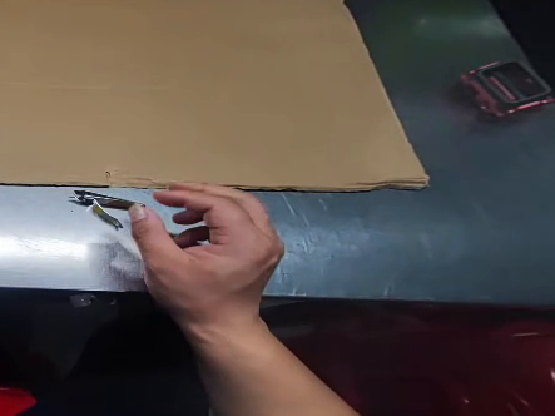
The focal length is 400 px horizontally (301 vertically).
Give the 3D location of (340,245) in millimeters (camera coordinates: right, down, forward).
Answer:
(49, 41, 459)

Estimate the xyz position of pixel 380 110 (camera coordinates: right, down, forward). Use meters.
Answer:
(0.077, -0.117, 0.570)

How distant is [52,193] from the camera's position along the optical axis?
33.7cm

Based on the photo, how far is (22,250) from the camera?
298 millimetres

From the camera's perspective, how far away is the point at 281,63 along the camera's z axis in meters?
0.547

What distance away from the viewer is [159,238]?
11.96 inches

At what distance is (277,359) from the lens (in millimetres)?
317

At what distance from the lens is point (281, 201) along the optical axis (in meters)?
0.456

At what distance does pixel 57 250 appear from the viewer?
0.317m

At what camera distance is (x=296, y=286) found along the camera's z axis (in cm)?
41.5

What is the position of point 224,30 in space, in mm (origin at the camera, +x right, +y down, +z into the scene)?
(-45, -243, 536)

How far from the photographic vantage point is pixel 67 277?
31.3cm
